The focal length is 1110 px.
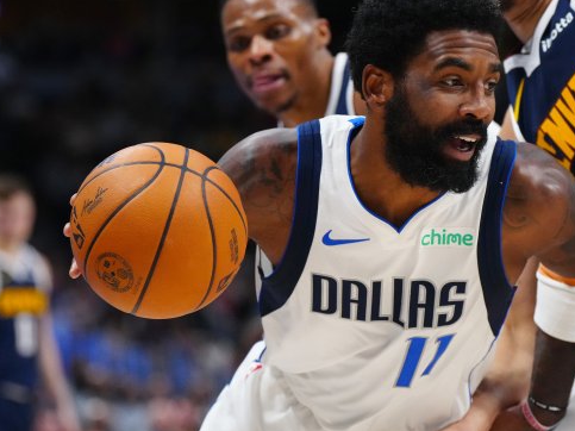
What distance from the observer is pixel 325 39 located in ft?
16.5

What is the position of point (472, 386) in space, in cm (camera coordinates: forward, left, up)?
(332, -55, -51)

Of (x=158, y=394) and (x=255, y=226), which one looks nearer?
(x=255, y=226)

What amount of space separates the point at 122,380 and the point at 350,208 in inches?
349

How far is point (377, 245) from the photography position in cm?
300

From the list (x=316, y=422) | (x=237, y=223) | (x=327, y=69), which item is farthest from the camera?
(x=327, y=69)

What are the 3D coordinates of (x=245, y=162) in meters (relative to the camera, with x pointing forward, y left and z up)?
(2.97, 0.11, 0.14)

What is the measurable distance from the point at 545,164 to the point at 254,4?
7.21 ft

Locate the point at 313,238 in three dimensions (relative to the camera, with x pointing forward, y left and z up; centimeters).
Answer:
(300, -7, -6)

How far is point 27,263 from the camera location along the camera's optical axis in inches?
295

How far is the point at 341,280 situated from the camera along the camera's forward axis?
302 centimetres

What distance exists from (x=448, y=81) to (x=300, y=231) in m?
0.56

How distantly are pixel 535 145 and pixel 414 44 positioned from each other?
0.53 metres

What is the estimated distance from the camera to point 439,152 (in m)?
2.87

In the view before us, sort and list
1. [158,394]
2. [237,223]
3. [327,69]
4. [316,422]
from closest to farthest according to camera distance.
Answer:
[237,223] → [316,422] → [327,69] → [158,394]

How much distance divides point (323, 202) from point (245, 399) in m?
0.77

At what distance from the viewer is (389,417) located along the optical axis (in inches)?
124

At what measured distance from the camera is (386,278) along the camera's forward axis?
3.01 metres

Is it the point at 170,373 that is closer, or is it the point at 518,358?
the point at 518,358

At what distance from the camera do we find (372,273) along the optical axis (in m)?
3.01

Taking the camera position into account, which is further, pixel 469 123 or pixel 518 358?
pixel 518 358

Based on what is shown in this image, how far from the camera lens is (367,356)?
3.10 m

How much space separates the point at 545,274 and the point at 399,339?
58 cm
